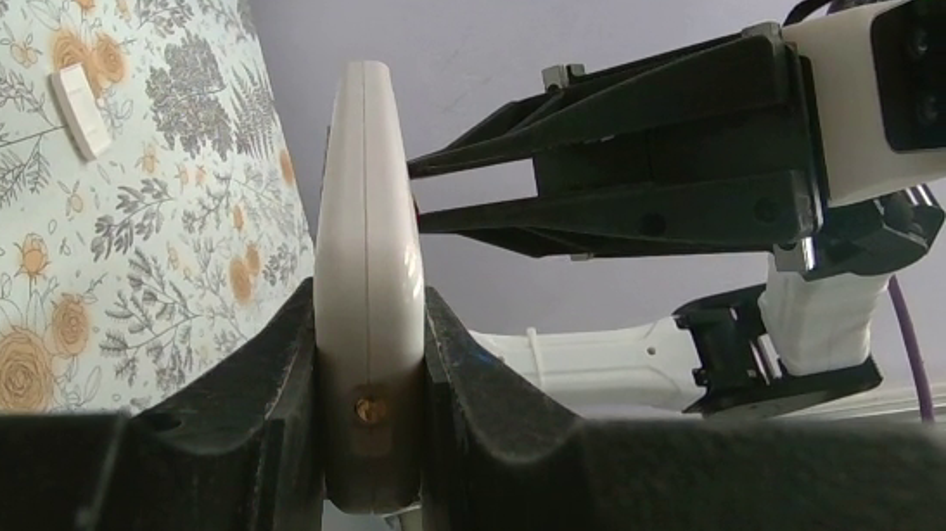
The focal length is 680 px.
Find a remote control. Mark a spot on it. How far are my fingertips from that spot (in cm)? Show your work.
Where the fingertips would meet: at (372, 297), depth ≈ 14.9 cm
Remote control: at (369, 192), depth ≈ 11.4 cm
Forward = object depth - fingertip depth = 11.4 - 14.9 = -3.5 cm
Right of the fingertips ≈ 0.0 cm
Down from the fingertips ≈ -2.2 cm
Distance = sqrt(forward^2 + right^2 + down^2) = sqrt((-3.5)^2 + 0.0^2 + (-2.2)^2) = 4.1 cm
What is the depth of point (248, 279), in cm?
55.7
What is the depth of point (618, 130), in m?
0.21
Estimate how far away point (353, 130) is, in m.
0.14
